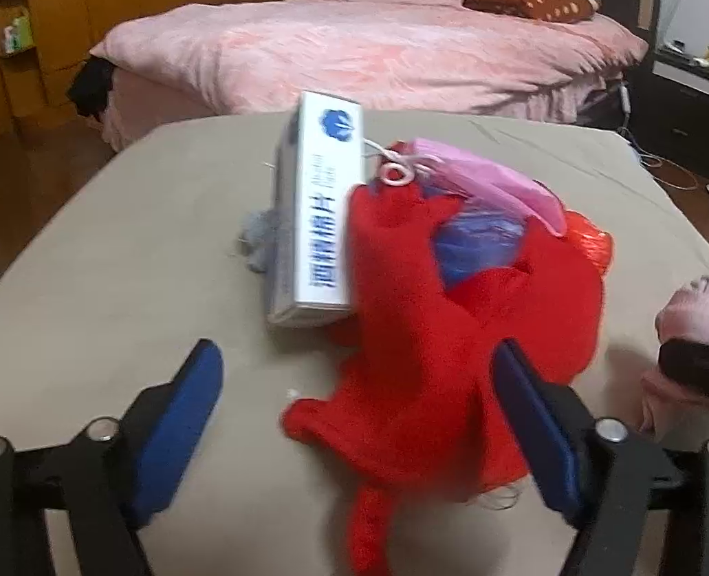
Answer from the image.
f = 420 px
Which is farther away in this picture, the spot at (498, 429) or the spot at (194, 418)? I think the spot at (498, 429).
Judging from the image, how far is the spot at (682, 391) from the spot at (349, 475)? About 14.3 cm apart.
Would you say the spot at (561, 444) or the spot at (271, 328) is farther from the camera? That would be the spot at (271, 328).
